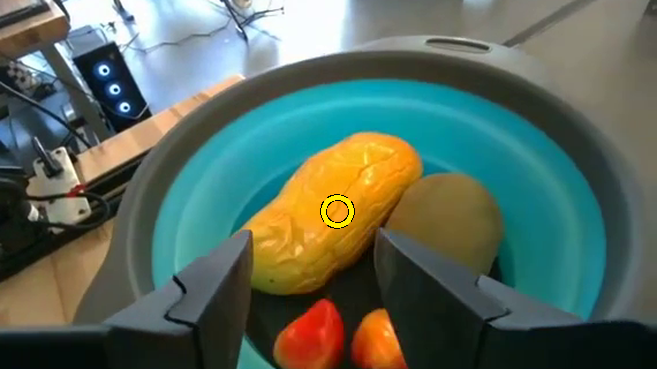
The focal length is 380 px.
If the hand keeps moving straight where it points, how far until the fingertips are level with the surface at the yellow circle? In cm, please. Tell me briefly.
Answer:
About 6.8 centimeters.
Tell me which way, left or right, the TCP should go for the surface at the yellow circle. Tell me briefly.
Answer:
Right, as far as I can tell.
